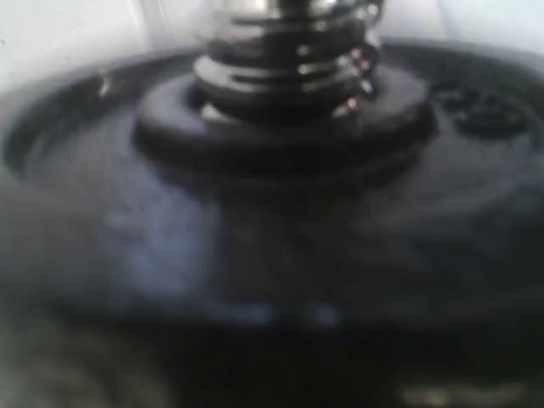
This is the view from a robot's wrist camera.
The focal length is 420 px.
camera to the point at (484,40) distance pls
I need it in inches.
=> Roughly 11.6in.
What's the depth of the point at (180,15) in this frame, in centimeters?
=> Around 26.3cm.
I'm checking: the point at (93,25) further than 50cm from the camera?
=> no
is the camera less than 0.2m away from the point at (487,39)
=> no
